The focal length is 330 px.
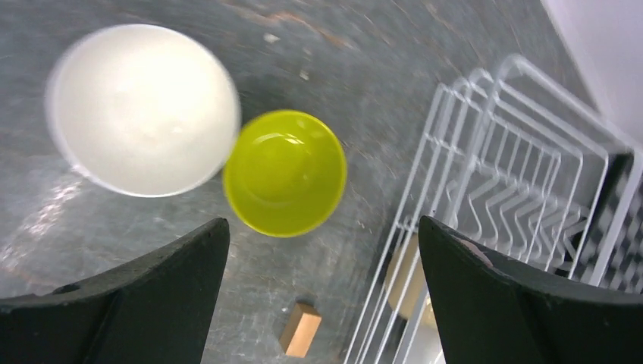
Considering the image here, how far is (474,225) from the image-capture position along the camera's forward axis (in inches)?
18.88

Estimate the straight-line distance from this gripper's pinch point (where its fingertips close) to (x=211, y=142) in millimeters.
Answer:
146

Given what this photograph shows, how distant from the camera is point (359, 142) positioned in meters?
0.376

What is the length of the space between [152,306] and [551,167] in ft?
2.025

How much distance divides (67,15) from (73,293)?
10.93 inches

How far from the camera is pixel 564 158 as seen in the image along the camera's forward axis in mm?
546

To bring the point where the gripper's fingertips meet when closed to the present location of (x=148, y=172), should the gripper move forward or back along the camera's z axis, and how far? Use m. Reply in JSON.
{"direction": "forward", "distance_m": 0.098}

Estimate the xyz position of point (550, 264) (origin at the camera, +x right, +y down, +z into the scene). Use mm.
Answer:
(396, 144, 576)

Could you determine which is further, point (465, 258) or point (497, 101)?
point (497, 101)

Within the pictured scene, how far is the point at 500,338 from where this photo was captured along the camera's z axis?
80mm

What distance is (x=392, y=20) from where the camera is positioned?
36.8 cm

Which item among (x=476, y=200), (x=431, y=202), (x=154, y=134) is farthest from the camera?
(x=476, y=200)

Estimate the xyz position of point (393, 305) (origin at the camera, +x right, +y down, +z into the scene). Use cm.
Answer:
(7.9, 14.4, 38.3)

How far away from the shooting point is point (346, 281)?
15.72 inches

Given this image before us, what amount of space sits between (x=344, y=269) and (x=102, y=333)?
346 mm

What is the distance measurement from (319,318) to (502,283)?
31.4 centimetres

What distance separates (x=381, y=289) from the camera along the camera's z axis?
16.74 inches

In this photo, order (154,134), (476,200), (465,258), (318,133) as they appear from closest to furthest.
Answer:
(465,258) < (154,134) < (318,133) < (476,200)

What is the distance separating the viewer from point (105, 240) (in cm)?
28.5

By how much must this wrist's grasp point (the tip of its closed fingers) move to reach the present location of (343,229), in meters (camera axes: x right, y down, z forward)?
(0.022, 0.036, 0.236)

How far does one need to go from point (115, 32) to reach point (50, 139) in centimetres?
11.3

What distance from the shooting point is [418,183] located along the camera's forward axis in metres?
0.421

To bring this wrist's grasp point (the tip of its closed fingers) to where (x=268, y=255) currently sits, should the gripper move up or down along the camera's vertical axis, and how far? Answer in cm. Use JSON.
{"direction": "down", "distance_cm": 5.9}

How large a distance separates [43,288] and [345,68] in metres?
0.342

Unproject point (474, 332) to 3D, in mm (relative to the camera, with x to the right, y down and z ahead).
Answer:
(43, 43, 94)

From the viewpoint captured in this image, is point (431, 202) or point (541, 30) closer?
point (431, 202)

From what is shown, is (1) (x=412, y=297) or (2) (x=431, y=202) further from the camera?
(2) (x=431, y=202)
